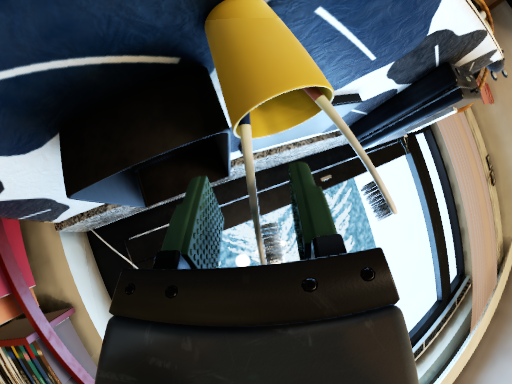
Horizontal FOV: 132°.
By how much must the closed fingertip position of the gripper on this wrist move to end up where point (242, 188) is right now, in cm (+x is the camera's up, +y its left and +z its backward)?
(1.5, 5.1, -74.1)

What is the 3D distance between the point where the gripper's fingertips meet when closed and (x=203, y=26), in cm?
14.2

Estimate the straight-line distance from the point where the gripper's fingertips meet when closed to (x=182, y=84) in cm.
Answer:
13.3

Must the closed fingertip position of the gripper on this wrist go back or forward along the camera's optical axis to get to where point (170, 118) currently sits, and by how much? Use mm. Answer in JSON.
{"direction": "forward", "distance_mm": 48}

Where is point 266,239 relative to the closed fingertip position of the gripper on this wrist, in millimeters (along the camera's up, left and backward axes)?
(-31, -9, -17)

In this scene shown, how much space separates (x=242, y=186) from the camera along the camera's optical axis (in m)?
0.87

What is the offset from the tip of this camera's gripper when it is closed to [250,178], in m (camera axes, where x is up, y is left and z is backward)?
(0.010, 0.002, -0.010)

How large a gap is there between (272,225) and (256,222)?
0.01 metres

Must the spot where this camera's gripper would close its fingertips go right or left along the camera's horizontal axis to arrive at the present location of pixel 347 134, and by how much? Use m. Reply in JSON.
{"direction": "right", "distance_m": 0.061}

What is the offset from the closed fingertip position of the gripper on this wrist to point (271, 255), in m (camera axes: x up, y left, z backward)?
(-0.040, -0.012, -0.010)

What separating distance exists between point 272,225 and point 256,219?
0.01m

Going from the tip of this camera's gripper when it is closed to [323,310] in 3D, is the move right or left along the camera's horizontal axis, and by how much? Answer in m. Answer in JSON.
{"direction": "right", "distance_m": 0.020}

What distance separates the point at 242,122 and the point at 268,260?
93 millimetres

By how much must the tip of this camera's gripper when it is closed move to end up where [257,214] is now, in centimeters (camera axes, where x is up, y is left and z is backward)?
(-1.3, -0.3, -0.8)

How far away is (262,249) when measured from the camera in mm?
137

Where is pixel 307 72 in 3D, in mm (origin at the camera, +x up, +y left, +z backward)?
(67, -29, -110)

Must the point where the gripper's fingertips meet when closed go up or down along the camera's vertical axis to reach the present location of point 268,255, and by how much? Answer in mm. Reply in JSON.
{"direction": "down", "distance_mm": 42}

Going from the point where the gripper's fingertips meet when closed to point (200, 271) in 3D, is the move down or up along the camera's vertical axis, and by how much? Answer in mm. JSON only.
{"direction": "down", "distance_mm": 25}

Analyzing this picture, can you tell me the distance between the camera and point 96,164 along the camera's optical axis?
0.17 m

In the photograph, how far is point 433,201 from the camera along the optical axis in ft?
3.98
